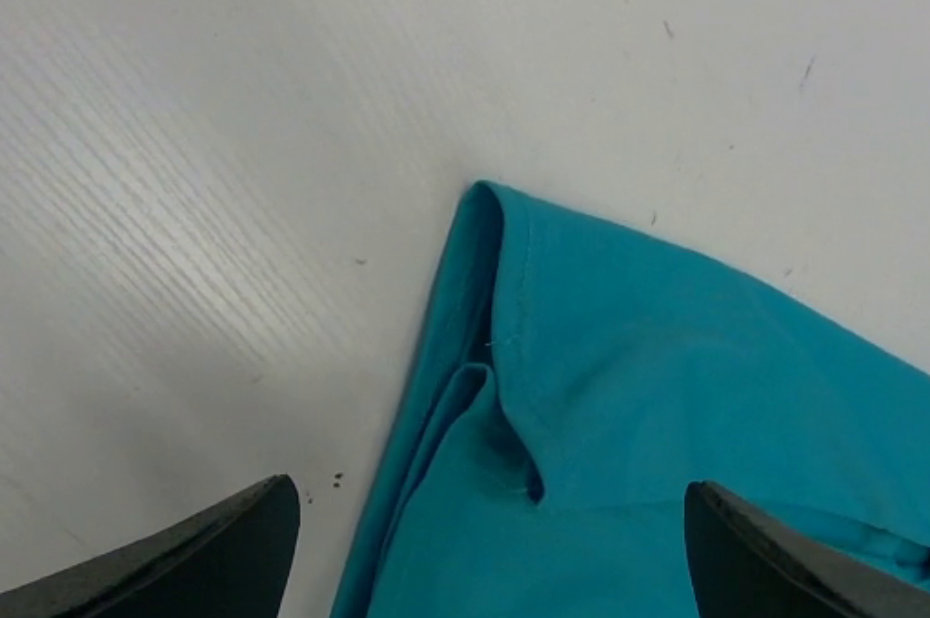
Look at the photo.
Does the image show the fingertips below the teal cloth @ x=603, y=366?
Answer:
yes
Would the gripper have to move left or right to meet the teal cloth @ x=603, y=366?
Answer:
right
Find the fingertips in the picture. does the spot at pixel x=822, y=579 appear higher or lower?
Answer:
lower
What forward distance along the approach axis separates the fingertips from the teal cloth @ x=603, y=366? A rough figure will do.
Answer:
approx. 0.10 m
